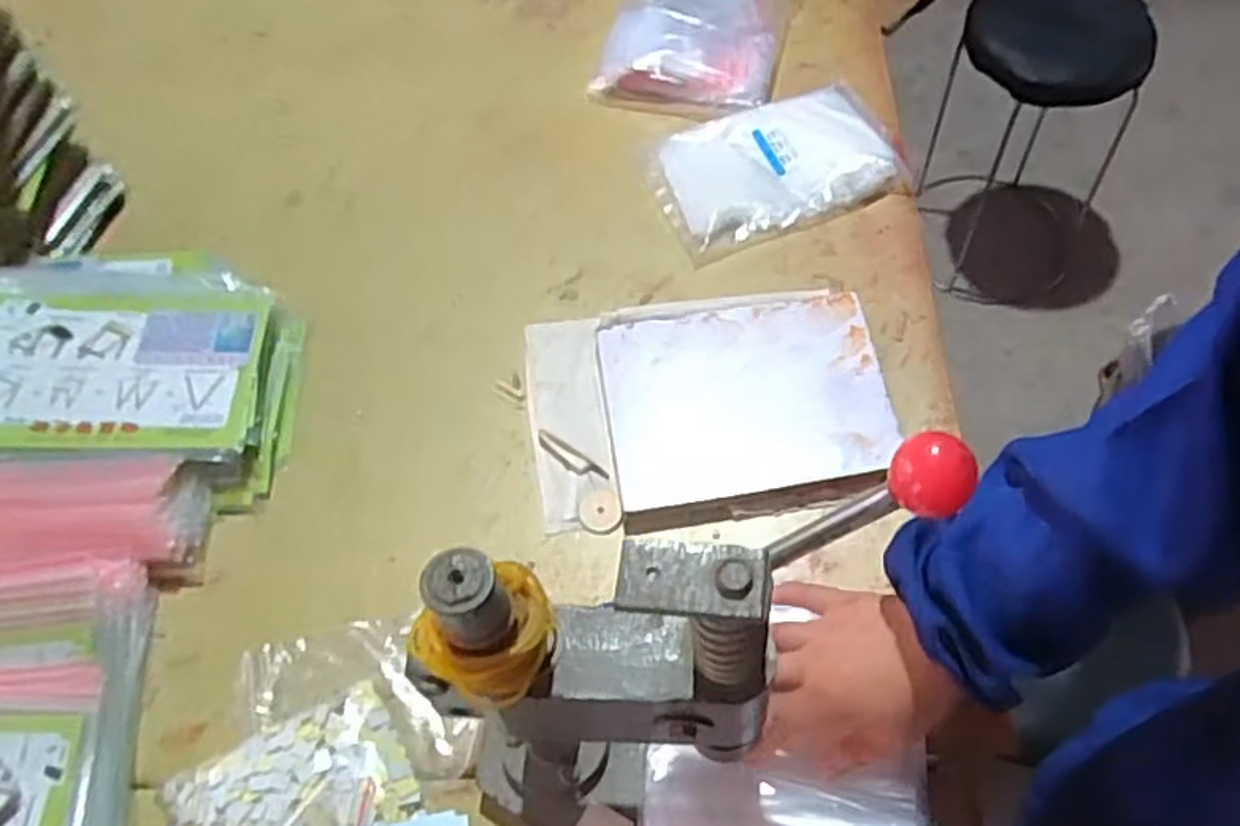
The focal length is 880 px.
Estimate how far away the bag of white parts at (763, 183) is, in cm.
86.4
